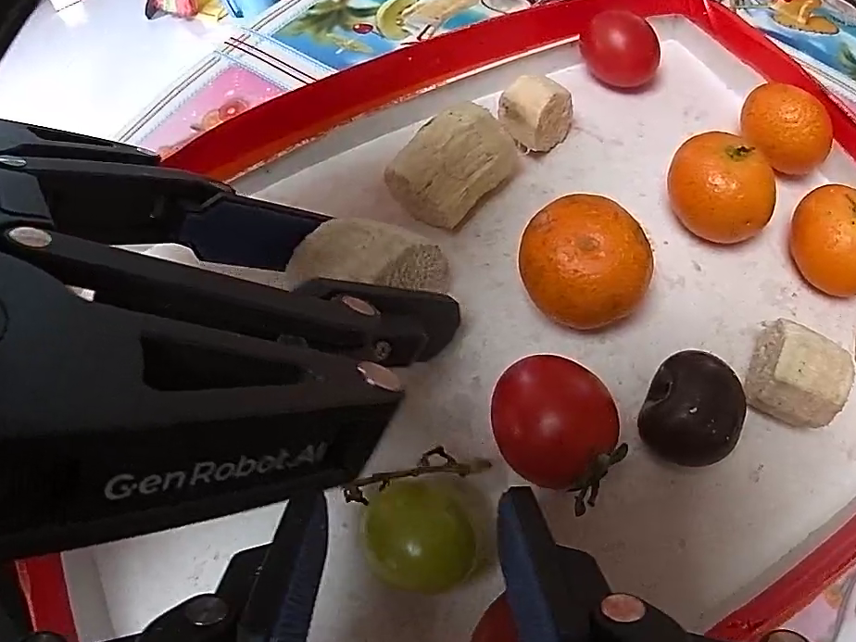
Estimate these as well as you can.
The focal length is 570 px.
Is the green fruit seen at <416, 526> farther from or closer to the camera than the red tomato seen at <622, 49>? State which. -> closer
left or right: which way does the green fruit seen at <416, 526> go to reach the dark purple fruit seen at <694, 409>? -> right
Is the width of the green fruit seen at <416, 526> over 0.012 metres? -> yep
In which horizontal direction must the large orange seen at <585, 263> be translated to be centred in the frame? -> left
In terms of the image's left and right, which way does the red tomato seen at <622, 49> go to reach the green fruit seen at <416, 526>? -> left
